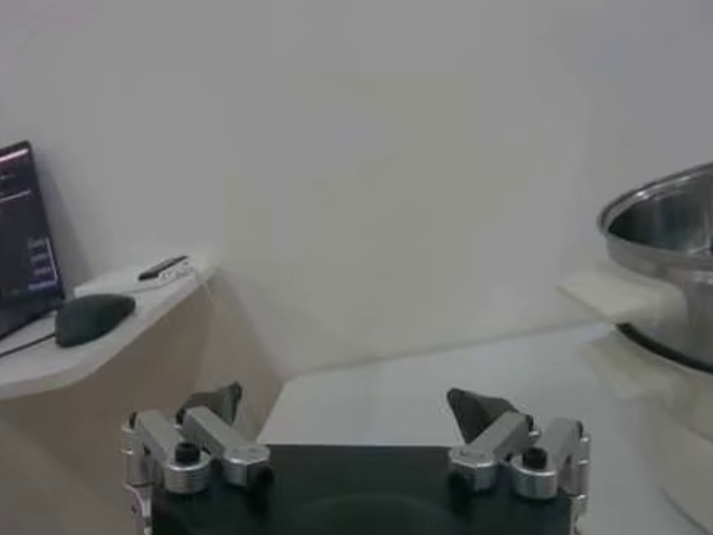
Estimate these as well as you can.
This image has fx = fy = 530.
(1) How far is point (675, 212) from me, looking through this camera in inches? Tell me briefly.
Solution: Depth: 18.6 inches.
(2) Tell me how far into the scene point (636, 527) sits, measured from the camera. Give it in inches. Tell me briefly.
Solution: Looks like 16.3 inches.
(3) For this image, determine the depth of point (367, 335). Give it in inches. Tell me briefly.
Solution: Looks like 31.0 inches.
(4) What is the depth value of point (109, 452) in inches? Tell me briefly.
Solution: That's 35.9 inches.
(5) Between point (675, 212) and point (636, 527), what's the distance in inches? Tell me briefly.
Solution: About 10.3 inches.
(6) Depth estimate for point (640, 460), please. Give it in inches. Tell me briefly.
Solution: 18.7 inches.
